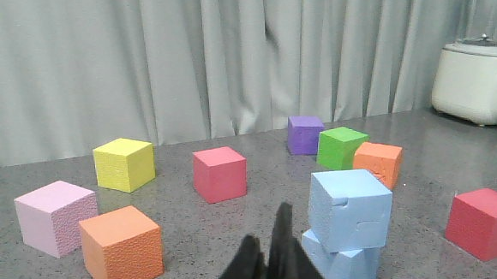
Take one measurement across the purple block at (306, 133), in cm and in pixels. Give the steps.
True span ≈ 7.8 cm
Edge pixels: (306, 115), (306, 154)
Span in pixels = 154 − 115 = 39 px
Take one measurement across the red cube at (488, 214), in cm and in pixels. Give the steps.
True span ≈ 8.6 cm
Edge pixels: (475, 255), (496, 192)
Span in pixels = √((496 − 475)² + (255 − 192)²) = 66 px
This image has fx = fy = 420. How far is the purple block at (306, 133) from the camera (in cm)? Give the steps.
Depth = focal length × true span / span in pixels = 420 × 7.8 / 39 = 84.0 cm
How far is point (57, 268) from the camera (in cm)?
46.4
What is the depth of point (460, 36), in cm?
113.0
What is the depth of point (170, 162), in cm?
74.8
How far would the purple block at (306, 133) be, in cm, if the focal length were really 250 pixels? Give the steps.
Depth = focal length × true span / span in pixels = 250 × 7.8 / 39 = 50.0 cm
